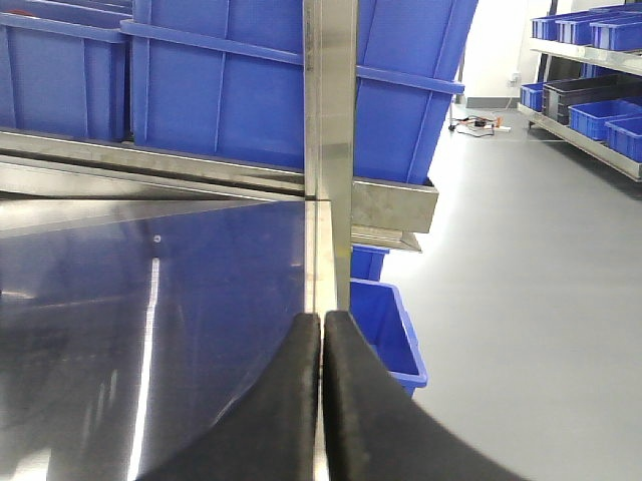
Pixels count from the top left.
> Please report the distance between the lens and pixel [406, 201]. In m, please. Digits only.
0.73
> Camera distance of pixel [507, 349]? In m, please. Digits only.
1.66
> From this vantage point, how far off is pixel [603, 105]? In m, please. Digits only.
3.43
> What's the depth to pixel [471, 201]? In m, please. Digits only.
2.86
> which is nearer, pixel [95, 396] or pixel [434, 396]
pixel [95, 396]
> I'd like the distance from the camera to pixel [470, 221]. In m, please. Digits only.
2.62
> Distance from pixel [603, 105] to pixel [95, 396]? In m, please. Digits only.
3.85
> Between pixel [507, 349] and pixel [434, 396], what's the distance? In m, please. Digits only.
0.35
